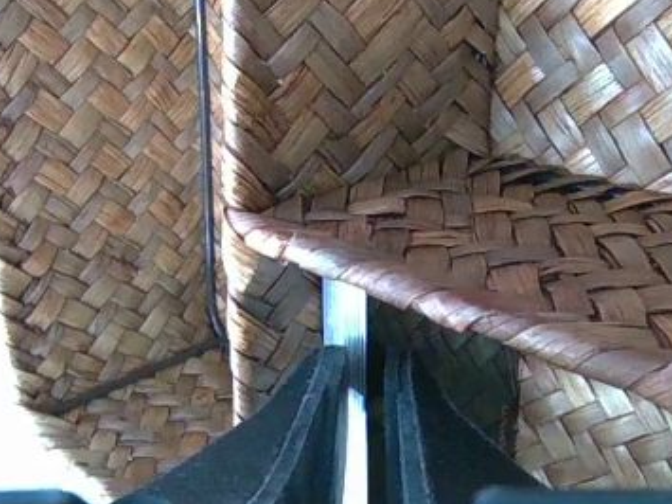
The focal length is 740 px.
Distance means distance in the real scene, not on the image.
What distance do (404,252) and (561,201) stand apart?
1.83 inches

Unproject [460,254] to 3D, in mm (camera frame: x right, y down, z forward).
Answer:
(20, 0, 119)

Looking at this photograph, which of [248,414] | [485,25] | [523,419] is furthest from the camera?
[523,419]

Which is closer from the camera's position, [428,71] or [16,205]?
[428,71]

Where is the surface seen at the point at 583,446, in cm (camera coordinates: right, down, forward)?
(6.3, 4.9, 18.1)

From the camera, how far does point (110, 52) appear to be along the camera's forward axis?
0.735 feet

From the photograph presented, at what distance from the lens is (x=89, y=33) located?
218 millimetres

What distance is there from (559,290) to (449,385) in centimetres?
6.8

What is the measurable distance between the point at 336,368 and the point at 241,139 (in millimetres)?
43

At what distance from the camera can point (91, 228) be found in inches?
9.21

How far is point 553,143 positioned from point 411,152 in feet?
0.108

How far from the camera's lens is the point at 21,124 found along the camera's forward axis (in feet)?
0.690

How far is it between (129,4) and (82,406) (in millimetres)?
124

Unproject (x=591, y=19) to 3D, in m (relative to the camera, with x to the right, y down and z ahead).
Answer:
(0.054, -0.049, 0.153)

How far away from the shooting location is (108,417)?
0.238 metres

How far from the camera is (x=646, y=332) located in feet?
0.302

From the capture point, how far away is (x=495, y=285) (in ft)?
0.354

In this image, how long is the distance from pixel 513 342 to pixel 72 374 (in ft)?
0.596

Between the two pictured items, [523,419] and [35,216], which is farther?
[35,216]

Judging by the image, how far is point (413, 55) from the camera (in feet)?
0.506

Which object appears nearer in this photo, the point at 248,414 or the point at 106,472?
the point at 248,414

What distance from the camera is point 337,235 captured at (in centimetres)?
12.6

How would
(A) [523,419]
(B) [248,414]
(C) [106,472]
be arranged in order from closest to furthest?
(B) [248,414] → (A) [523,419] → (C) [106,472]
